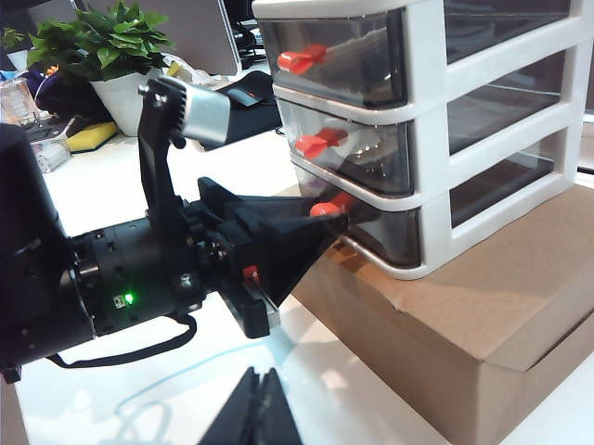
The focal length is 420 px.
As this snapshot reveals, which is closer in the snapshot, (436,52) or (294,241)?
(436,52)

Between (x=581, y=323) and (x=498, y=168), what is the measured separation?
10.6cm

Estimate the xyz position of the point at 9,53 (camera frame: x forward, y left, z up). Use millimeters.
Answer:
(2990, 2079, 1194)

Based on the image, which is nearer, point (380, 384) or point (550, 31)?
point (550, 31)

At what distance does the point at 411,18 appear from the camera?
0.180 meters

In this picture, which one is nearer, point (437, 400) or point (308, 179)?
point (437, 400)

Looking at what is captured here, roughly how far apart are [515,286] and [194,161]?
626 millimetres

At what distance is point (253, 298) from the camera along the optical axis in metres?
0.212

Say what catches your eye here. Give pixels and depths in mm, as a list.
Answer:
- drawer (380, 158): 226 mm

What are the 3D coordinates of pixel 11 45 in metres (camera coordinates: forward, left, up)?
(2.948, 2.037, 1.230)

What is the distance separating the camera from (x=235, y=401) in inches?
3.35

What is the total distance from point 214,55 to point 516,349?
123.5 cm

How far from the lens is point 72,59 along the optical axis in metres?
0.849

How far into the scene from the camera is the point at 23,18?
3018 mm

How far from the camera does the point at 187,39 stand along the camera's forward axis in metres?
1.312

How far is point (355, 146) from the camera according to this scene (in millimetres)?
240

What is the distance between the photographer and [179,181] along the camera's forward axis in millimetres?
697

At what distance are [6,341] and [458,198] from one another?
0.251 m
